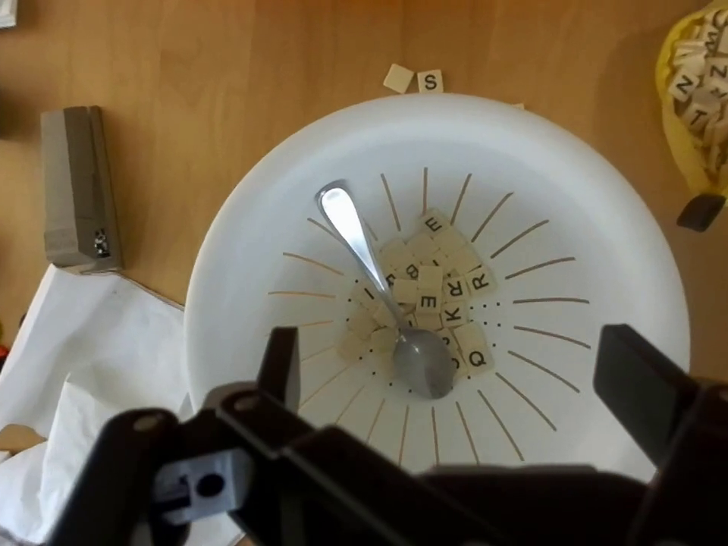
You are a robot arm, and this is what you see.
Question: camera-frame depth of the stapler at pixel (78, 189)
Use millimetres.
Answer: Somewhere near 439 mm.

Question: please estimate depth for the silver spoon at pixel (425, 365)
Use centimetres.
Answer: I'd estimate 41.3 cm.

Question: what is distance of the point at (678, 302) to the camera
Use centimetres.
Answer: Roughly 28.5 cm from the viewpoint.

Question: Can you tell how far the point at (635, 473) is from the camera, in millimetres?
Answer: Roughly 300 mm from the viewpoint.

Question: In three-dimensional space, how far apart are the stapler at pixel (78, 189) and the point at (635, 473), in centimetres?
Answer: I get 43.4 cm.

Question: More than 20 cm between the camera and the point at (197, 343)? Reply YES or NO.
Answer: YES.

